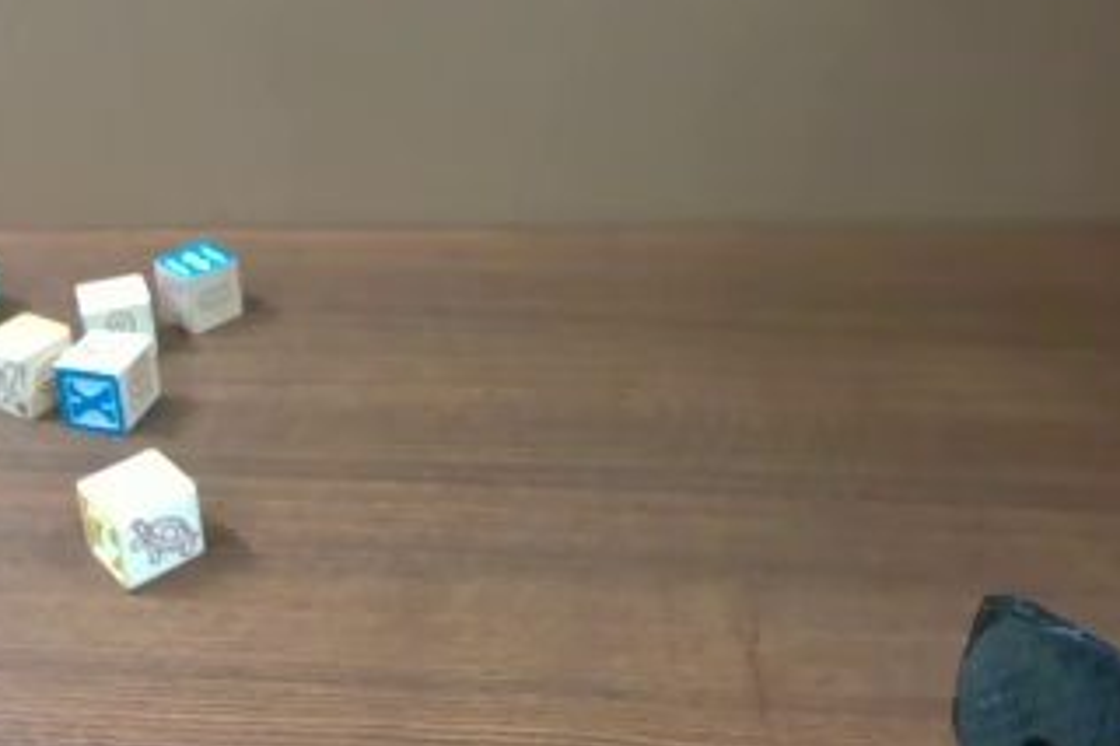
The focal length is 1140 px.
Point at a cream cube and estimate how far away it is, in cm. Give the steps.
Pixel: (22, 344)
Edge pixels: (4, 407), (30, 313)
Span in pixels = √((30 − 4)² + (407 − 313)²) = 98 px
Actual span ≈ 4.1 cm
Depth = focal length × actual span / span in pixels = 1140 × 4.1 / 98 = 47.7 cm
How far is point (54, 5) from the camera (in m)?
0.607
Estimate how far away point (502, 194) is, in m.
0.638
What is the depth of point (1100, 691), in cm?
7.6
